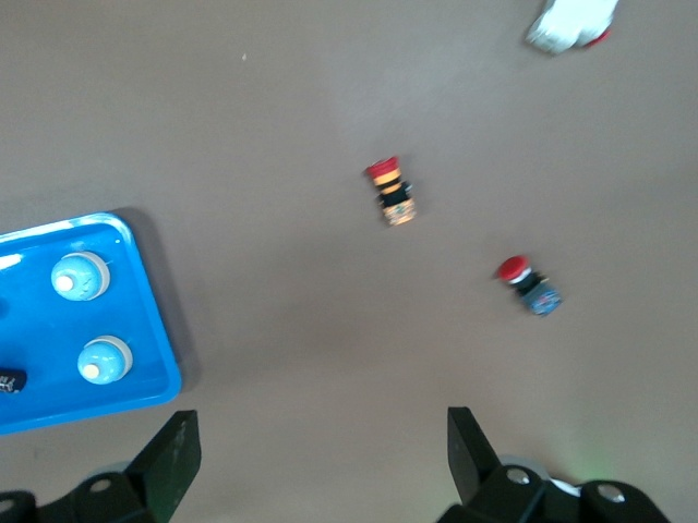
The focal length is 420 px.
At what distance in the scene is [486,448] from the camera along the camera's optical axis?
0.390ft

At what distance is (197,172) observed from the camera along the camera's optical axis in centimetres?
52.3

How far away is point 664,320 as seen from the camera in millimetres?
552

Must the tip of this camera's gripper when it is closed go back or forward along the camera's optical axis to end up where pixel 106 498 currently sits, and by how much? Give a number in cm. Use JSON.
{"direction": "back", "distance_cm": 6.5}

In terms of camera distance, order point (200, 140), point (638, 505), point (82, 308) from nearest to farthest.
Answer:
point (638, 505) → point (200, 140) → point (82, 308)

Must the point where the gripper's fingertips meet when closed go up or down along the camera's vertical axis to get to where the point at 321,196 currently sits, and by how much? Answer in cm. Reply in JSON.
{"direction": "up", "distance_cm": 14.3}

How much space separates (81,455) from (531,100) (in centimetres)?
78.8

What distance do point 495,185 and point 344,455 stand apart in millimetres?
430

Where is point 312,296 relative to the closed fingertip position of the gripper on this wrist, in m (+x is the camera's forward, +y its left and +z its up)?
(0.392, 0.040, 0.015)

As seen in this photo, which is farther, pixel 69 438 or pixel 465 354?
pixel 69 438

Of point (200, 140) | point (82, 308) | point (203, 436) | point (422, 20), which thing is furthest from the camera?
point (203, 436)

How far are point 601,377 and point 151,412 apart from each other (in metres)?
0.63

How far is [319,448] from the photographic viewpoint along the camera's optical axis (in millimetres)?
607

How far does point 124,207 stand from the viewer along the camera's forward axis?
0.54m

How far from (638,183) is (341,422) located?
49.5 centimetres

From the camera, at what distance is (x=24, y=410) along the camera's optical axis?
1.939ft

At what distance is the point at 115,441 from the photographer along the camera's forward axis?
2.013ft

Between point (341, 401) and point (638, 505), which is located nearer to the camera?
point (638, 505)

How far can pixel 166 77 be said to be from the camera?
499 mm

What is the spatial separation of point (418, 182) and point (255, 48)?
0.813ft

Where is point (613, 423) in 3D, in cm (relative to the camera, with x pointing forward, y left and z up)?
(58.7, -36.8, -22.5)

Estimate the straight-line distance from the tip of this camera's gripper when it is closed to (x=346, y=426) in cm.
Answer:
46.7

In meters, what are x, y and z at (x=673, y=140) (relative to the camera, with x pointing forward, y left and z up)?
(0.500, -0.385, 0.148)

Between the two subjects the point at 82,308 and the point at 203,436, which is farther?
the point at 203,436

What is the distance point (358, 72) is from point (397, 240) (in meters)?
0.21

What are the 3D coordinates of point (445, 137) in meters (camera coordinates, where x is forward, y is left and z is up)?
(0.507, -0.113, 0.151)

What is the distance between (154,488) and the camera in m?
0.12
